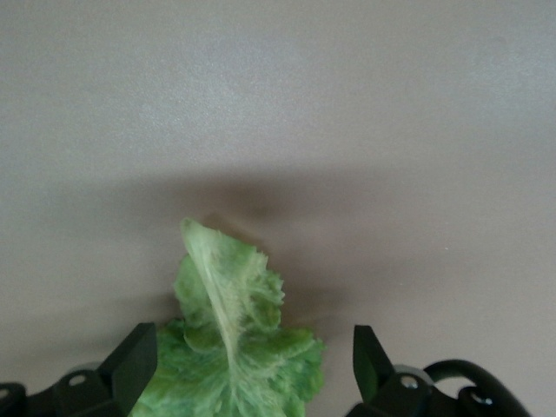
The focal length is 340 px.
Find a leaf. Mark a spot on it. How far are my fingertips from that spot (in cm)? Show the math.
Where the fingertips would meet: at (257, 332), depth ≈ 16.4 cm
Leaf: at (228, 360), depth ≈ 18.6 cm
Forward = object depth − fingertip depth = 18.6 − 16.4 = 2.2 cm
Right of the fingertips ≈ -1.8 cm
Down from the fingertips ≈ 2.4 cm
Straight-line distance = √(forward² + right² + down²) = √(2.2² + (-1.8)² + 2.4²) = 3.7 cm
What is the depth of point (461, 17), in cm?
18.9
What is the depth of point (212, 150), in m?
0.183
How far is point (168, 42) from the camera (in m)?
0.171
